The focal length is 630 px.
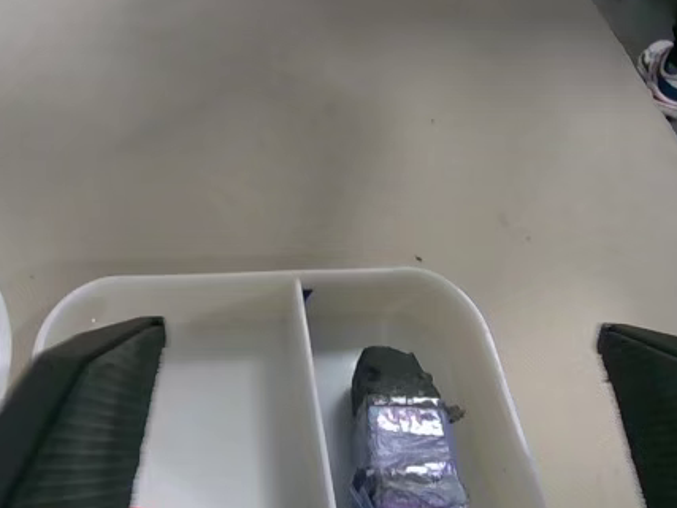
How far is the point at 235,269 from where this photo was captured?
0.567ft

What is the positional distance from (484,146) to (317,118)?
0.06 m

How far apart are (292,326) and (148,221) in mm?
52

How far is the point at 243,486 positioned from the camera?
141 millimetres

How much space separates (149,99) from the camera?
20.3 cm

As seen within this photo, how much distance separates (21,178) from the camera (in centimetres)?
17.3

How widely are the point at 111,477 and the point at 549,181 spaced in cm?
18.6

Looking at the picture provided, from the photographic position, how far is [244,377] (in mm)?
155

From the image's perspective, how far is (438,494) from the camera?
0.428ft

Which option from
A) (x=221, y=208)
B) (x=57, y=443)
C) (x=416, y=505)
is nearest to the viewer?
(x=57, y=443)

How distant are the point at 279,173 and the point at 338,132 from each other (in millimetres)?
29

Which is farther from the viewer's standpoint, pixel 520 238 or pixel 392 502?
pixel 520 238

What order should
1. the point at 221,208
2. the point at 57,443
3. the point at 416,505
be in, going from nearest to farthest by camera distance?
the point at 57,443 → the point at 416,505 → the point at 221,208

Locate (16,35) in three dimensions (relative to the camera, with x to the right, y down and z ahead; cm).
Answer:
(-10.3, -7.0, 20.5)

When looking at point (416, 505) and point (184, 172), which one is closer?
point (416, 505)

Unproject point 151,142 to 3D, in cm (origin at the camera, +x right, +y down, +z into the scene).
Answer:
(-5.7, -3.4, 19.3)

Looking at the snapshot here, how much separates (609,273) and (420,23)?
12.3 centimetres

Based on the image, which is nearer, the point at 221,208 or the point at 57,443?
the point at 57,443

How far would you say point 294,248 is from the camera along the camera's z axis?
0.18 meters

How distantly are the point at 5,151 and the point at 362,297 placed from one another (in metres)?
0.11

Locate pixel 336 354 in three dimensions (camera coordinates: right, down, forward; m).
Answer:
(0.000, 0.027, 0.165)

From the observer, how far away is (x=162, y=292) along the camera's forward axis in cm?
15.2

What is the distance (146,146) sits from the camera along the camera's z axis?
0.19m
